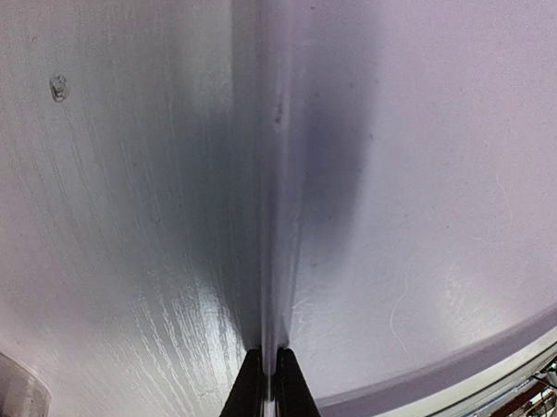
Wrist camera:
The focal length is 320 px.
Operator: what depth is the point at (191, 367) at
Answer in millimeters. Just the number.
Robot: 95
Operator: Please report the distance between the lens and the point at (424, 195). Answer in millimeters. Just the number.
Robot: 71
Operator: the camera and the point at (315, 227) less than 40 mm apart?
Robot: Nope.
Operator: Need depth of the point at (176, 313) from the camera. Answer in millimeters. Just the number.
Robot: 77
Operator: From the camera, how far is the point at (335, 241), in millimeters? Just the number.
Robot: 73
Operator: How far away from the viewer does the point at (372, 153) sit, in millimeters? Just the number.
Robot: 62
